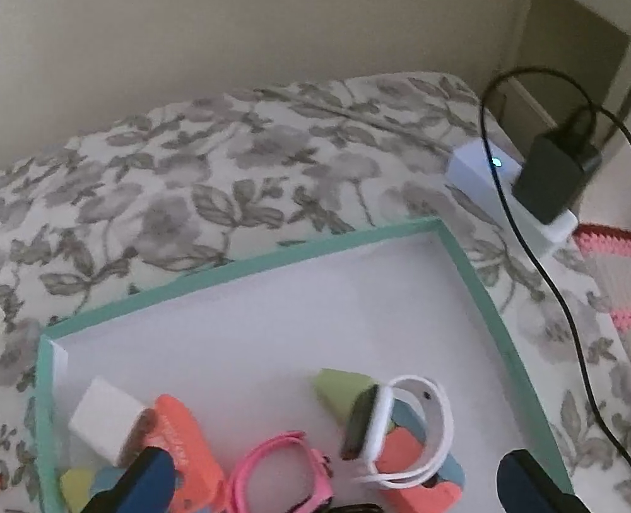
Question: Is the spot at pixel <235, 88> more distant from the camera than 110 centimeters?
Answer: No.

Question: I want to know how far the spot at pixel <260, 424> is from the spot at pixel <520, 497>. (Unit: cm)
Answer: 16.1

Question: Is the spot at pixel <520, 497> in front of the spot at pixel <260, 424>, as seen from the camera?
Answer: Yes.

Question: Estimate the camera's range to the spot at pixel <267, 117>. (Unit: cm)
Answer: 38.8

Question: Looking at this photo, what's the depth of the spot at pixel <583, 327> in cm?
Answer: 23.9

Question: Which is more close to camera, the spot at pixel <486, 507> or the spot at pixel <536, 315>?
Answer: spot at pixel <486, 507>

Question: From the spot at pixel <486, 507>, how far is the spot at pixel <267, 117> in cm?
Answer: 38.8

